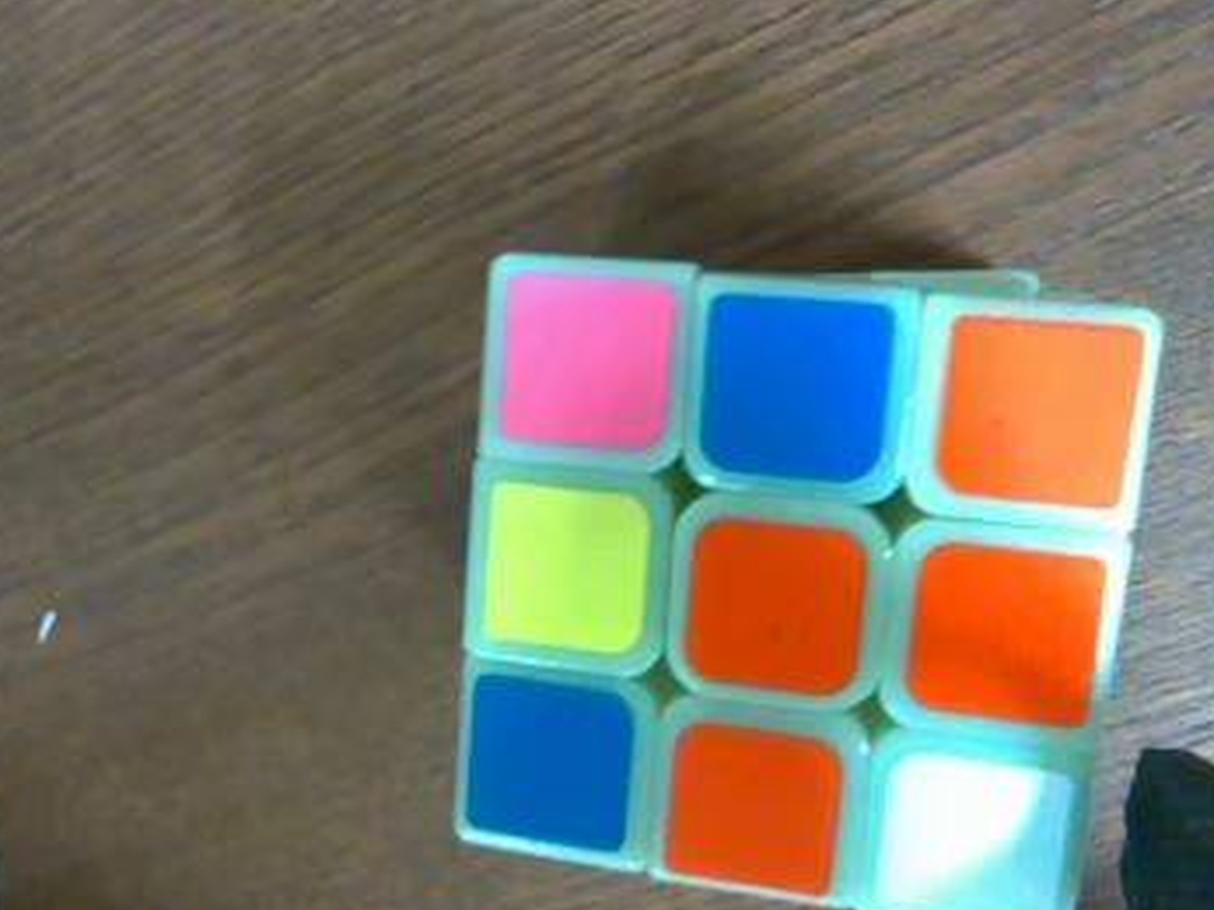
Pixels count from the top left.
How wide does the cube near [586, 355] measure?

1.8 cm

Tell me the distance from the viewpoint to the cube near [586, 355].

10.1 cm

